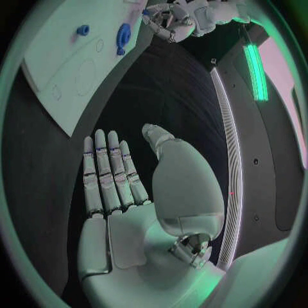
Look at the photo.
Can you tell how far the surface at (80, 108) is from the camera (cm)? Digits only.
Answer:
14.1
I want to know how far the surface at (213, 75) is from the camera. Use cm. Digits only.
Answer:
187.1
the depth at the surface at (101, 81) (cm)? Digits only.
Answer:
17.6
Guess how far the surface at (81, 114) is from the lens. Use cm. Digits only.
Answer:
15.4
Which is the more distant of the surface at (218, 78) and the surface at (88, 86)?
Answer:
surface at (218, 78)
Let me know the depth of the surface at (215, 76). Use cm. Digits only.
Answer:
176.9
